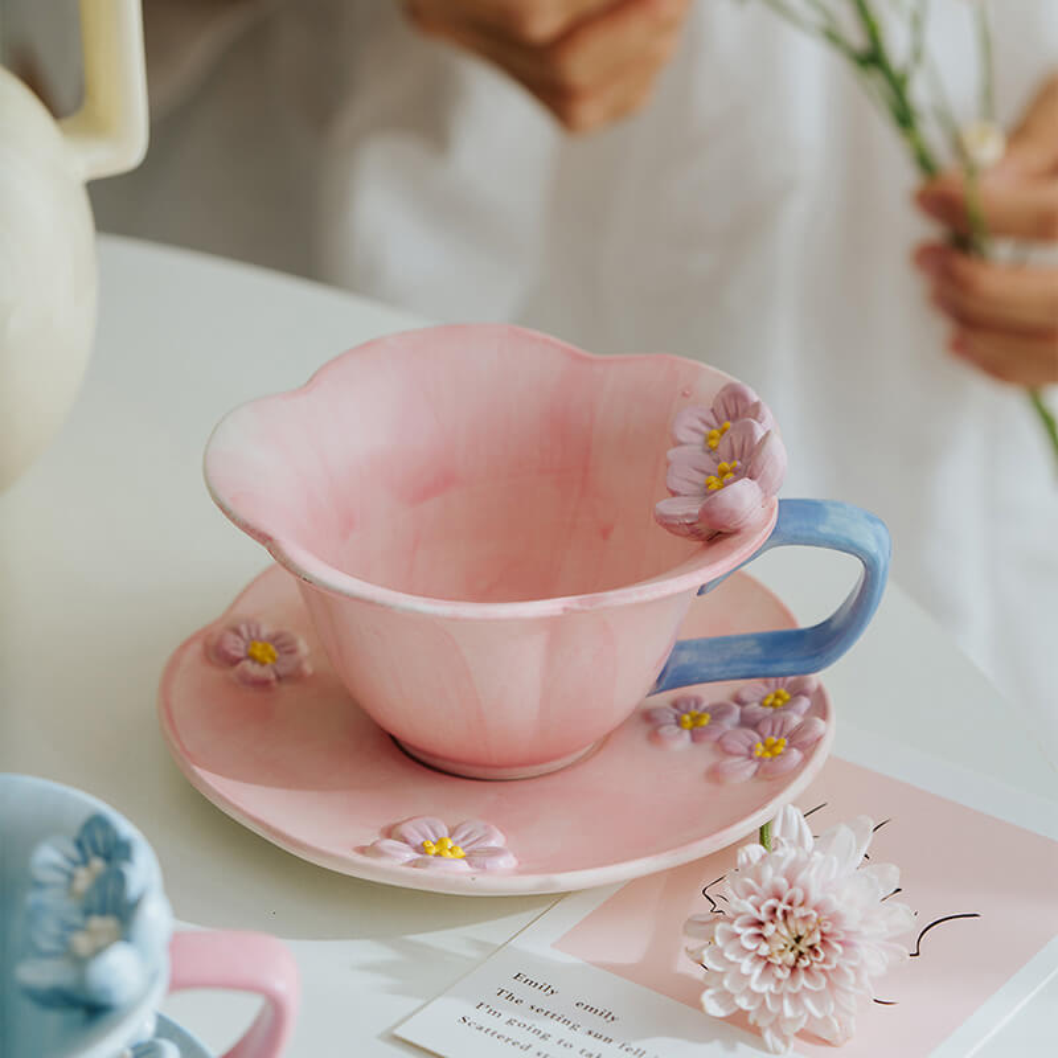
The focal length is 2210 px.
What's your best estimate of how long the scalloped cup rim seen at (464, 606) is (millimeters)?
113
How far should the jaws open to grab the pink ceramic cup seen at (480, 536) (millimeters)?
99
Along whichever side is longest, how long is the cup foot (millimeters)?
44
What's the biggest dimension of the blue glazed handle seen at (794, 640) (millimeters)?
65
